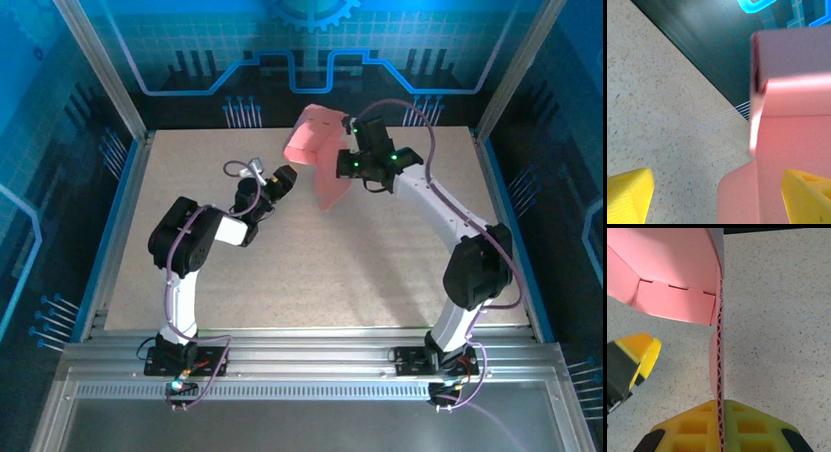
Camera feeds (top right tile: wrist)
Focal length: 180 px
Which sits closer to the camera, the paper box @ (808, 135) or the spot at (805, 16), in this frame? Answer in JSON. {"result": "paper box @ (808, 135)"}
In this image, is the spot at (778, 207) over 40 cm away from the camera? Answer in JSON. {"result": false}
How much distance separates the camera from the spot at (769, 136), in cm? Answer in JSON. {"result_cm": 17.9}
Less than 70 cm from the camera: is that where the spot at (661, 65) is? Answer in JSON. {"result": true}
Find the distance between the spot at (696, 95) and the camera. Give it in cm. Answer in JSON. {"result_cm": 36.1}
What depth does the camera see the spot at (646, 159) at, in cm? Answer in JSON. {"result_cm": 18.9}
